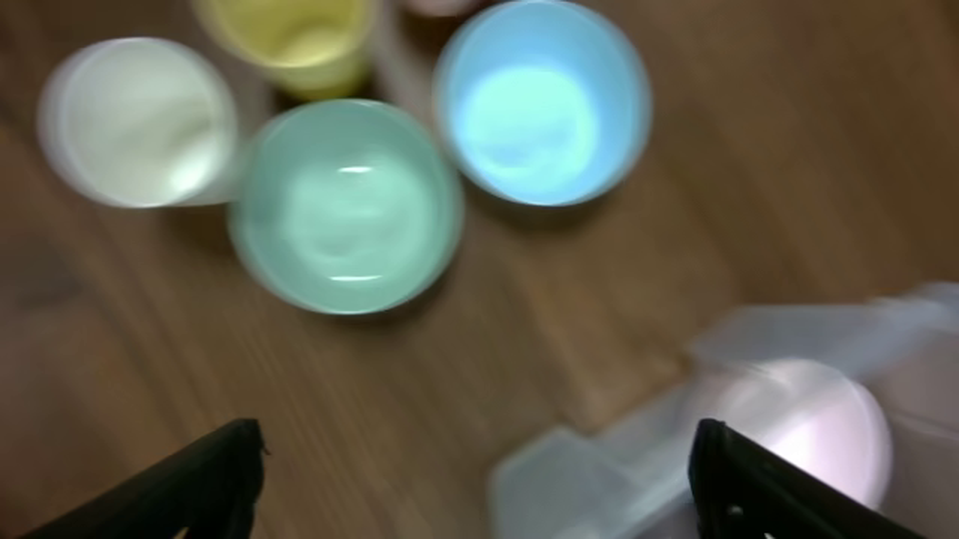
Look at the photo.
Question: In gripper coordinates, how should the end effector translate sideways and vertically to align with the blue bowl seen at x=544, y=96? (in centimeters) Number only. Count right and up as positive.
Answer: 4.2, 3.3

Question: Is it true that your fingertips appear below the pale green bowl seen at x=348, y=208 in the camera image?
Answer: Yes.

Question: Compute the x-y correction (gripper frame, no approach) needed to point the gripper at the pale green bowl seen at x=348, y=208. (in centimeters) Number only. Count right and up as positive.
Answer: -8.6, -3.1

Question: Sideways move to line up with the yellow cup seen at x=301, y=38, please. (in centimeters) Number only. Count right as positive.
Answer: -11.6

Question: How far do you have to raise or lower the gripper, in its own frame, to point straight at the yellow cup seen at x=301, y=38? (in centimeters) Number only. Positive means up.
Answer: 7.0

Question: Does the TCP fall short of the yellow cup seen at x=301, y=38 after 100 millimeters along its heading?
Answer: Yes.

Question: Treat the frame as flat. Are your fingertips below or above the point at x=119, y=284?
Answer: Below.

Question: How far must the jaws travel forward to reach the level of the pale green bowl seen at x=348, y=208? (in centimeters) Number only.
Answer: 23.0

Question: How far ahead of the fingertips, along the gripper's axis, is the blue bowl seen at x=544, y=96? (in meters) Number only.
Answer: 0.276

